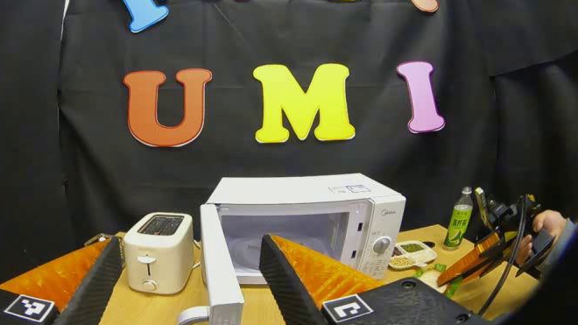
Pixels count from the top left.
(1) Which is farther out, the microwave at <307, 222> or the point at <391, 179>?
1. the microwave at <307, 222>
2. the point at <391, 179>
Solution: 2.
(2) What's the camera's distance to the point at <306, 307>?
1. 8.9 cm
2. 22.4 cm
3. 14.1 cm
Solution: 1.
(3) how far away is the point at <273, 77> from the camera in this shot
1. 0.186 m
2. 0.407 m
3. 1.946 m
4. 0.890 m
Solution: 4.
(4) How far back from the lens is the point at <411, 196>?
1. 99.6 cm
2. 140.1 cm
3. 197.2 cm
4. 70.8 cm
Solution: 1.
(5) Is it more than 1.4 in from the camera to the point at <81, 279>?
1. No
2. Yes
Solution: 2.
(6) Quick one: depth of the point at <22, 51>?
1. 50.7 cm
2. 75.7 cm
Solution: 1.
